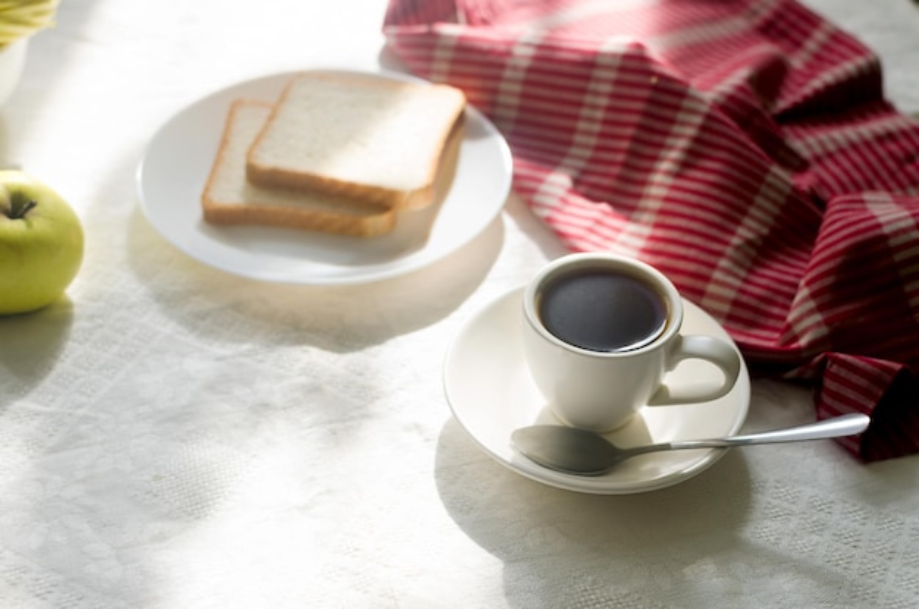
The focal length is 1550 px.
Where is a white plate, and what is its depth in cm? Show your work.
Pixel: (298, 248)
Edge pixels: (140, 192), (495, 216)
Apparent span = √((495 - 140)² + (216 - 192)²) = 356 px
Actual span ≈ 17.7 cm
Depth = focal length × actual span / apparent span = 1550 × 17.7 / 356 = 77.1 cm
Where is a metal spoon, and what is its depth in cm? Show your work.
Pixel: (611, 455)
Edge pixels: (523, 452), (866, 426)
Apparent span = √((866 - 523)² + (452 - 426)²) = 344 px
Actual span ≈ 14.1 cm
Depth = focal length × actual span / apparent span = 1550 × 14.1 / 344 = 63.5 cm
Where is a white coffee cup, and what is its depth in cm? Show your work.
Pixel: (612, 341)
Edge pixels: (523, 303), (730, 389)
Apparent span = √((730 - 523)² + (389 - 303)²) = 224 px
Actual span ≈ 9.3 cm
Depth = focal length × actual span / apparent span = 1550 × 9.3 / 224 = 64.4 cm
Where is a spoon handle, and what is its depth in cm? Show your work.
Pixel: (787, 433)
Edge pixels: (671, 448), (869, 421)
Apparent span = √((869 - 671)² + (448 - 421)²) = 200 px
Actual span ≈ 8.2 cm
Depth = focal length × actual span / apparent span = 1550 × 8.2 / 200 = 63.5 cm
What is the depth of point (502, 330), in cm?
70.0
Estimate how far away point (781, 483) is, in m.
0.660
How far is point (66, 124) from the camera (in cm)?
84.4
